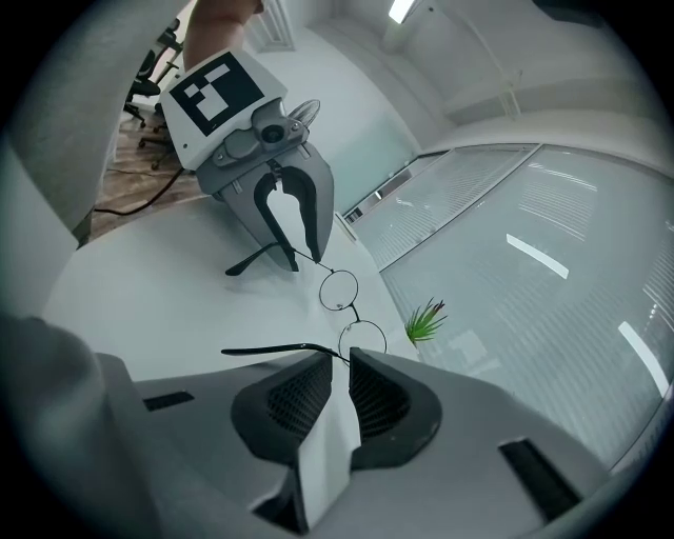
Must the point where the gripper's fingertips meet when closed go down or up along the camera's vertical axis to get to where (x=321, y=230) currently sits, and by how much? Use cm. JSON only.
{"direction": "up", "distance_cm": 9.2}

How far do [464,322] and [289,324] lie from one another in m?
0.540

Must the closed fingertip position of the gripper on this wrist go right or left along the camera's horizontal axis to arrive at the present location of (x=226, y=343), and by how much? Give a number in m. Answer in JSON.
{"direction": "left", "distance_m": 0.064}

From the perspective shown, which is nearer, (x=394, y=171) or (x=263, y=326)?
(x=263, y=326)

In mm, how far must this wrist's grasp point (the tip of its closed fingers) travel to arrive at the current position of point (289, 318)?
55

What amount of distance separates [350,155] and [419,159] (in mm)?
1121

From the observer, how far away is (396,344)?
0.274m

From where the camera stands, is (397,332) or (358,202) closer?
(397,332)

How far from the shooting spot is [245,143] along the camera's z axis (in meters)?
0.098

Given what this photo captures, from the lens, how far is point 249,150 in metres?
0.101

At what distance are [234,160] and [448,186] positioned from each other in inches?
53.48

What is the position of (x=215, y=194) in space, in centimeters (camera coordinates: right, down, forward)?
(-11.2, -7.0, 11.8)

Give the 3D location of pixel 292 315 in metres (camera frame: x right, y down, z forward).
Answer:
(-0.044, 0.045, 0.152)

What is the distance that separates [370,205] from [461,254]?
2215mm

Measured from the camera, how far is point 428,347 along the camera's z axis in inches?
17.67

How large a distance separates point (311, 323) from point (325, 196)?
13.2 centimetres

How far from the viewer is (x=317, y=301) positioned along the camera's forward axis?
203 mm

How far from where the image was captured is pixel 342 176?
7.595ft

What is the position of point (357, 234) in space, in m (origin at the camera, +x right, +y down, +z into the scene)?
(0.200, -0.347, 1.491)

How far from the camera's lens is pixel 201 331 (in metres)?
0.077

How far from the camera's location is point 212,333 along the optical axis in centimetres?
8.2

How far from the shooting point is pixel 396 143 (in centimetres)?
206.1

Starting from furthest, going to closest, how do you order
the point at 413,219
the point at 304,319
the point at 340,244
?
the point at 413,219
the point at 340,244
the point at 304,319

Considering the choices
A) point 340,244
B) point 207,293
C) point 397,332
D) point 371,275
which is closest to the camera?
point 207,293

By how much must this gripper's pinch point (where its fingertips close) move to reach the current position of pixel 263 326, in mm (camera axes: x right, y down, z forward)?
(-52, -8, 11)

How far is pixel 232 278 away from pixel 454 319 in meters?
0.600

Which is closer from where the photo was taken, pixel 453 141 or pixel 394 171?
pixel 453 141
